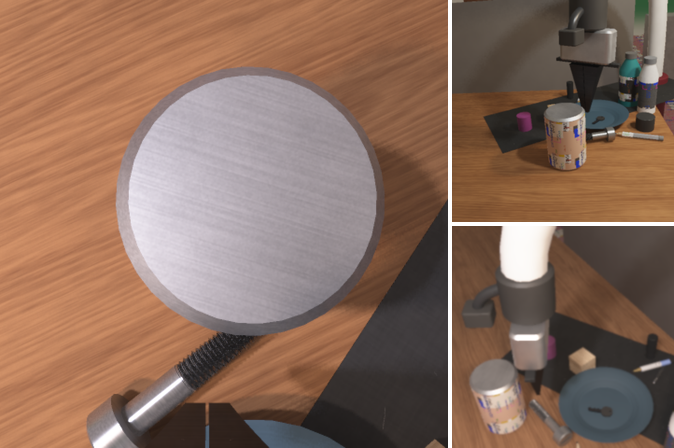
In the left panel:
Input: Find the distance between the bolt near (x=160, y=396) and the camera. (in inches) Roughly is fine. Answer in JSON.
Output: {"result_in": 8}
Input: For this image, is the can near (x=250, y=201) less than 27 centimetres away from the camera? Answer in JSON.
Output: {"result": true}
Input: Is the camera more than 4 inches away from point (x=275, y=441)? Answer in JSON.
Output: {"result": true}
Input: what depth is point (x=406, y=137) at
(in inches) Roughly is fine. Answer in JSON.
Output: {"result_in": 9}
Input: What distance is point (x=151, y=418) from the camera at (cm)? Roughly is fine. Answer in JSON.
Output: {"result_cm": 20}
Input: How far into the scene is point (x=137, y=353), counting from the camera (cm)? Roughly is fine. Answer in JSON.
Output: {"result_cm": 22}
